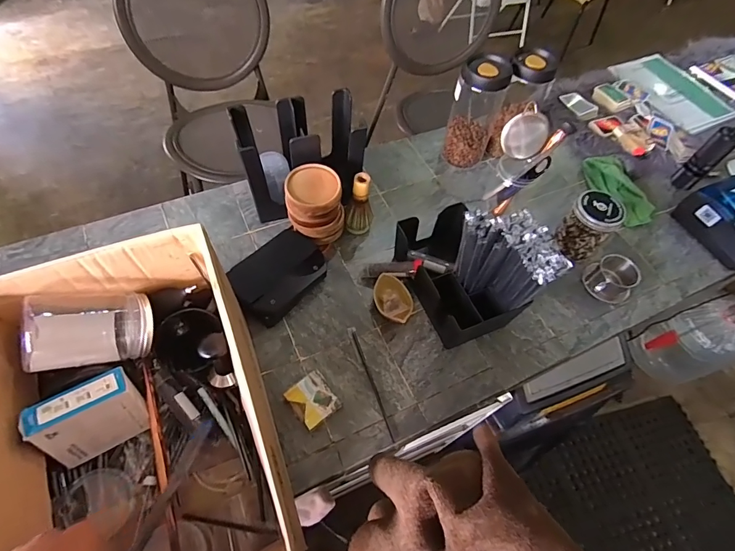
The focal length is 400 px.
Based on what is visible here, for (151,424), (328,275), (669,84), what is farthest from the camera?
(669,84)

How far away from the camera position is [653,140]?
102.9 centimetres

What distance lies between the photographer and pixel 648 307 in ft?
2.634

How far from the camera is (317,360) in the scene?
69.4cm

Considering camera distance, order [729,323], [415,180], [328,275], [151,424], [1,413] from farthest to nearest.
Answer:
[729,323] → [415,180] → [328,275] → [151,424] → [1,413]

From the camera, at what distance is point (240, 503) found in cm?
52.3

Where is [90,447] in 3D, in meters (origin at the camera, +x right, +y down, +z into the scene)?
(-0.368, 0.228, 0.529)

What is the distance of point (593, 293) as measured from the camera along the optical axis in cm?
80.5

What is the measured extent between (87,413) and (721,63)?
6.188 ft

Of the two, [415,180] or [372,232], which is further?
[415,180]

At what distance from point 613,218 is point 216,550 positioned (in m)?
0.829

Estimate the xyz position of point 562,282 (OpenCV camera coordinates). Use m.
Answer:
(0.410, 0.015, 0.838)

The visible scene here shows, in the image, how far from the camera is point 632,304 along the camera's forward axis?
0.810m

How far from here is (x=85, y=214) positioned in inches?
85.78

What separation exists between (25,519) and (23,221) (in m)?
2.053

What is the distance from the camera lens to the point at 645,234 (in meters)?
0.906

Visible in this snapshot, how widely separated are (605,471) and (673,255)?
1.083 metres

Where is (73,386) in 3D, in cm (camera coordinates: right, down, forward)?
(-38.7, 14.5, 52.3)

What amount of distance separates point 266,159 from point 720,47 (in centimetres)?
161.5

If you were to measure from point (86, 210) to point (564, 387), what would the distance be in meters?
2.461

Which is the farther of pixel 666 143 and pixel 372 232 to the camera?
pixel 666 143

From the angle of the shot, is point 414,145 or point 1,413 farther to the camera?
point 414,145

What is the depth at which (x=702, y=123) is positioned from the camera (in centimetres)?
115.8
